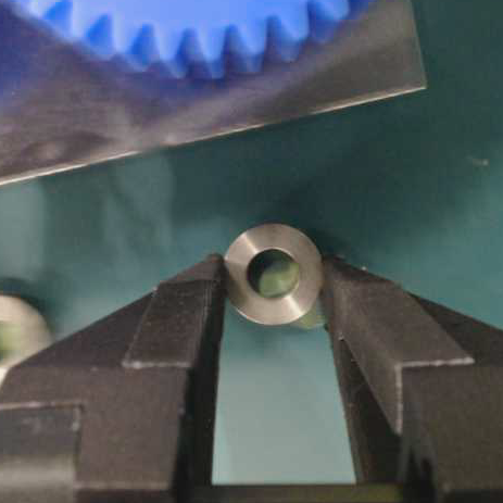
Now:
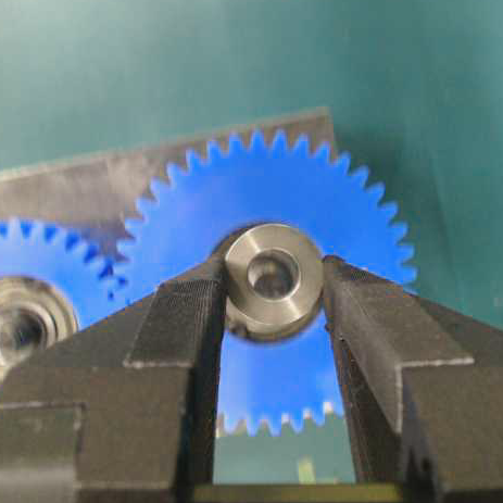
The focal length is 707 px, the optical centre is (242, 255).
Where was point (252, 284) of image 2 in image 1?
moved
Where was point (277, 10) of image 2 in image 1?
out of view
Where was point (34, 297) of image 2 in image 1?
out of view
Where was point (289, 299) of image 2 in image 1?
moved
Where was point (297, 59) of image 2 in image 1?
out of view
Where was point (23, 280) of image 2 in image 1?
out of view
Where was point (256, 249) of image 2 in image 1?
moved
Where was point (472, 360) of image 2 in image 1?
on the gripper
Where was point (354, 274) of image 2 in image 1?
on the gripper
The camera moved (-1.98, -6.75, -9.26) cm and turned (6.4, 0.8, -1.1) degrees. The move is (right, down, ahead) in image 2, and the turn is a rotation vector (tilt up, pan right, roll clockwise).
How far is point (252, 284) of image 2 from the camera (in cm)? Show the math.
Same point in image 1: it moved, so can't triangulate
Depth by eye ~ 15.5 cm
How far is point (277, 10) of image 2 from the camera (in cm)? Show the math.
Same point in image 1: out of view, so can't triangulate
Depth by eye ~ 25.3 cm
